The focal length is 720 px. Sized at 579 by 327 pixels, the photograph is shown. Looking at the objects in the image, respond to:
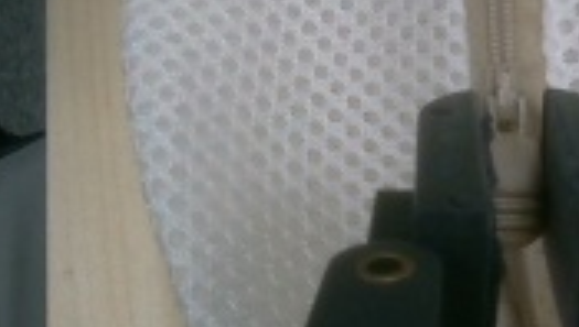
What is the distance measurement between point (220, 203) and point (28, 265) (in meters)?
0.10

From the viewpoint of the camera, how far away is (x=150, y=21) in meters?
0.16

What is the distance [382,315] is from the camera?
62mm

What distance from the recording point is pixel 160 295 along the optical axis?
0.15m

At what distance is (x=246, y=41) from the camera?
0.15 meters

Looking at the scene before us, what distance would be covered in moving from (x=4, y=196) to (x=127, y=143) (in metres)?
0.09

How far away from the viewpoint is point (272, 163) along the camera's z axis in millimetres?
139

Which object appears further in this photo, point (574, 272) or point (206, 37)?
point (206, 37)

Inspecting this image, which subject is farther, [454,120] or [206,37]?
[206,37]

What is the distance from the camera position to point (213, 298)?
0.461ft

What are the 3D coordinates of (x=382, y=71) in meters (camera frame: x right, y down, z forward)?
(0.016, -0.016, 0.121)

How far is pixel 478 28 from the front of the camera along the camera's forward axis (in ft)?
0.35

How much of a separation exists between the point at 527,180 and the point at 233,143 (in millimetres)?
68

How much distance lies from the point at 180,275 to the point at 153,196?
1.7 cm

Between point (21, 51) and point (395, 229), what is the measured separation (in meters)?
0.98

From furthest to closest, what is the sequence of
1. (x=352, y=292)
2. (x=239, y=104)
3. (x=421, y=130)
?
(x=239, y=104), (x=421, y=130), (x=352, y=292)

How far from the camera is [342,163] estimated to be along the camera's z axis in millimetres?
119

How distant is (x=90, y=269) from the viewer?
15.6 centimetres

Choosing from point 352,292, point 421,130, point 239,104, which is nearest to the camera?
point 352,292

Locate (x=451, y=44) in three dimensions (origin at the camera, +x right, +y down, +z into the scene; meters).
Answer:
(0.026, -0.019, 0.113)

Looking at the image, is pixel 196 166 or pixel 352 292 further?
pixel 196 166

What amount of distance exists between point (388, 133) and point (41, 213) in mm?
141

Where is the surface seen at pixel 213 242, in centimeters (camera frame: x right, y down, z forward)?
(-1.3, 1.5, 14.2)
